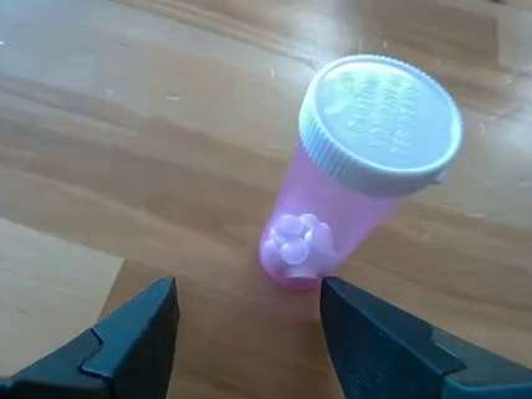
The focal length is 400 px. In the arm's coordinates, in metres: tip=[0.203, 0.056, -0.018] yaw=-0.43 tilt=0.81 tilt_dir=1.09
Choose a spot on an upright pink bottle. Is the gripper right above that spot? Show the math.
Upright pink bottle: pixel (311, 244)
Spot straight below the gripper: (254, 296)
Gap right in the picture: about 0.010 m
Gap up in the picture: about 0.005 m
Picture right, in the arm's axes = (cos(yaw), sin(yaw)) = (cos(-0.43), sin(-0.43)) = (0.909, -0.417)
Picture up, in the arm's axes = (-sin(yaw), cos(yaw)) = (0.417, 0.909)
Move = gap right * picture right + gap up * picture up = 0.010 * (0.909, -0.417) + 0.005 * (0.417, 0.909) = (0.011, 0.000) m
Goal = tip + move = (0.203, 0.056) + (0.011, 0.000) = (0.214, 0.056) m
Length of the move = sqrt(0.011^2 + 0.000^2) = 0.011 m
Lined up (within 0.02 m)? 0.011 < 0.02, so yes
